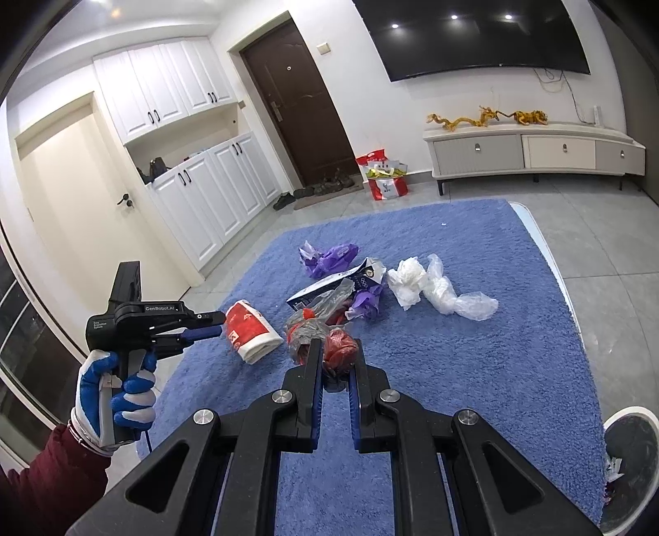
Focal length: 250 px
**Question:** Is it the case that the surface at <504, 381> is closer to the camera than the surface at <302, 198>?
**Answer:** Yes

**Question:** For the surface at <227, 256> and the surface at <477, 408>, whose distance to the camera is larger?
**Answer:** The surface at <227, 256>

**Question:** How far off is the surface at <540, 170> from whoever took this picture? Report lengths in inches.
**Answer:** 43.3 inches

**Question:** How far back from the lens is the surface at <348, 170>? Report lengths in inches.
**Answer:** 98.7 inches

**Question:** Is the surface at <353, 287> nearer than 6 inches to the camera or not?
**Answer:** No

